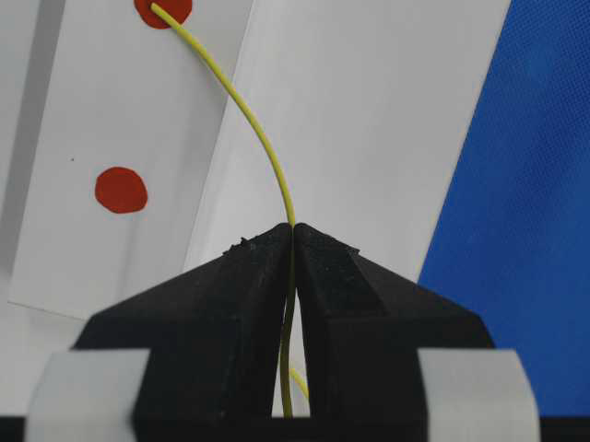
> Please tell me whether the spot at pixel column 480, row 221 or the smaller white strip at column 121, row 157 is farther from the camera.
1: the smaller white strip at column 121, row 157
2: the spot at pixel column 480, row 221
2: the spot at pixel column 480, row 221
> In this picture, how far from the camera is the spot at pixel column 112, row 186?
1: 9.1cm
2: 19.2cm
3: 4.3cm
2: 19.2cm
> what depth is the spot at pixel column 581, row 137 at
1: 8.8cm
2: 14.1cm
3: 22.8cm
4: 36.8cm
3: 22.8cm
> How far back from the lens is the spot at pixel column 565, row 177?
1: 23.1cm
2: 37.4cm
1: 23.1cm
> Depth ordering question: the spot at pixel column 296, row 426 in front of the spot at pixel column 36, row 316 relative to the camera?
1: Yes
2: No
1: Yes
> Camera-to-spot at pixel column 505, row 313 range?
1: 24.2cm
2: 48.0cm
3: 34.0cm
1: 24.2cm
